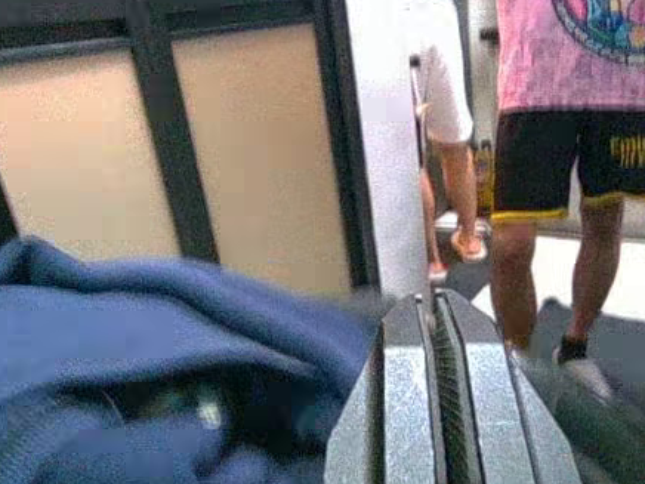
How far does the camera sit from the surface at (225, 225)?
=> about 93.4 cm
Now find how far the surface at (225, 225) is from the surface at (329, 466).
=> about 87.5 cm
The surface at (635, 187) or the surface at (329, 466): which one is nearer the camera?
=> the surface at (329, 466)
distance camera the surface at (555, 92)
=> about 105.3 cm
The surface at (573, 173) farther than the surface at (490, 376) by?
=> about 106.9 cm
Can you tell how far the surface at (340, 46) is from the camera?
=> about 100.7 cm
